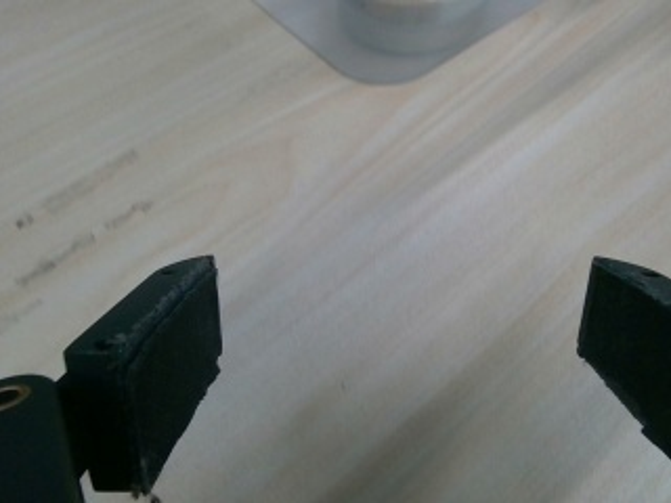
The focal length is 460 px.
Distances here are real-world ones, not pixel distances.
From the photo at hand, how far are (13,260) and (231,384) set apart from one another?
0.096m

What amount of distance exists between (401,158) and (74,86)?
0.152 meters

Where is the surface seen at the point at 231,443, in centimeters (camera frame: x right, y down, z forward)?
(-3.0, 5.6, 13.4)

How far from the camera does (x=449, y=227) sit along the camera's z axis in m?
0.159

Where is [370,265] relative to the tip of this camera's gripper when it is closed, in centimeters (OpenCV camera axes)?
(-0.4, -0.3, 4.2)

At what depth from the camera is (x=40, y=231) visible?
0.572 feet

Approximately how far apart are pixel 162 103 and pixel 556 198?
0.542ft

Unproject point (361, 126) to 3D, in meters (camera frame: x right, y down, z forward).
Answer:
(0.011, -0.050, 0.184)

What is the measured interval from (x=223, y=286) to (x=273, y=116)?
77 mm

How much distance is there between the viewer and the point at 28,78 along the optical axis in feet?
0.706

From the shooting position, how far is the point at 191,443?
135 mm

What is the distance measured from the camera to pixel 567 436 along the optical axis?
0.409 ft

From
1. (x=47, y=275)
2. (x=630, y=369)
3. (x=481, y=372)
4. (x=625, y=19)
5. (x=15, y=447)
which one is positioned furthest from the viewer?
(x=625, y=19)

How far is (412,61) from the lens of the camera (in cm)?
19.8

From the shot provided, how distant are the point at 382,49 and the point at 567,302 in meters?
0.135

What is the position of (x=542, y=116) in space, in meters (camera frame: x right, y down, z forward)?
(0.083, -0.054, 0.178)

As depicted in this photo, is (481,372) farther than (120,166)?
No

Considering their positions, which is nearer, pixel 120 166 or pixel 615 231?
pixel 615 231

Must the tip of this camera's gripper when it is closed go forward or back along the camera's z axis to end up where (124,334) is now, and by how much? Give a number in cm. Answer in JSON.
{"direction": "back", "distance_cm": 4.4}

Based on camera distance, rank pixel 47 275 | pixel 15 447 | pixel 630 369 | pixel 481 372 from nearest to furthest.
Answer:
1. pixel 15 447
2. pixel 630 369
3. pixel 481 372
4. pixel 47 275

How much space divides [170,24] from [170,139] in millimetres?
75

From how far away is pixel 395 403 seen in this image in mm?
134

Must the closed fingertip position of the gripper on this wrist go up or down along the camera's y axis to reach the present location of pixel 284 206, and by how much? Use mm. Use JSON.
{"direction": "up", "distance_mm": 24}

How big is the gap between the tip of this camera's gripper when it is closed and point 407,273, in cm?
4.0

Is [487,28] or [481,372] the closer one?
[481,372]

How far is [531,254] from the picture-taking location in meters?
0.151

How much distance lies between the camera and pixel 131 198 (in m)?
0.178
